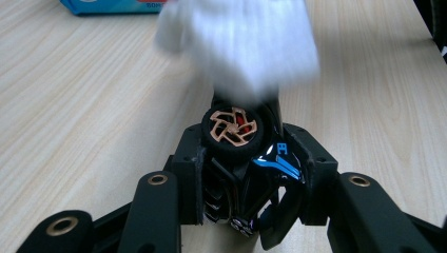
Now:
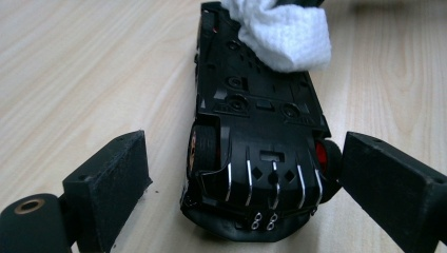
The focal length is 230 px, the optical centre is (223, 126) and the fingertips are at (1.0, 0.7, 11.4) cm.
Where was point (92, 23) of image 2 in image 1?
[83, 58]
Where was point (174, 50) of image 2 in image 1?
[176, 85]
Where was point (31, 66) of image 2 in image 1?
[16, 108]
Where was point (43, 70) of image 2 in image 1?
[32, 111]
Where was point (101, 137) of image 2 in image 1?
[111, 186]
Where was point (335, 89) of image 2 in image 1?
[337, 121]
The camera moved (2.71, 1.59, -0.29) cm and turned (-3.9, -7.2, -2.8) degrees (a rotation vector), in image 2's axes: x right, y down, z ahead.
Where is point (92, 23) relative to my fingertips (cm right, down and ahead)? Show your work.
Match in image 1: (83, 58)
Lens distortion: small
Corrected for the turn = (83, 58) rotated by (3.9, 7.2, 2.8) degrees = (121, 40)
Parallax in x = 121 − 92 = 29 px
Pixels from centre = 121 − 223 = -102 px
Depth = (focal length × move right − pixels from centre × move ahead) / parallax = (230 × 2.71 − (-102) × (-0.29)) / 29 = (623.3 − 29.58) / 29 = 593.72 / 29 = 20.5 cm
Right of the camera ≈ -11.9 cm
Down from the camera ≈ -9.3 cm
From the fingertips = (right, down, depth) − fingertips = (-11.9, -9.3, 20.5) − (1.0, 0.7, 11.4) = (-12.9, -10.0, 9.1) cm
Between the fingers? no
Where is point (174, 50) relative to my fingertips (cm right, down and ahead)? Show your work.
Match in image 1: (176, 85)
Lens distortion: small
Corrected for the turn = (176, 85) rotated by (3.9, 7.2, 2.8) degrees = (207, 68)
Parallax in x = 207 − 174 = 33 px
Pixels from centre = 207 − 223 = -16 px
Depth = (focal length × move right − pixels from centre × move ahead) / parallax = (230 × 2.71 − (-16) × (-0.29)) / 33 = (623.3 − 4.64) / 33 = 618.66 / 33 = 18.7 cm
Right of the camera = (x − centre x) × depth / focal length = (174 − 223) × 18.7 / 230 = -4.0 cm
Down from the camera = (y − centre y) × depth / focal length = (50 − 126) × 18.7 / 230 = -6.2 cm
From the fingertips = (right, down, depth) − fingertips = (-4.0, -6.2, 18.7) − (1.0, 0.7, 11.4) = (-5.0, -6.9, 7.3) cm
Between the fingers? no
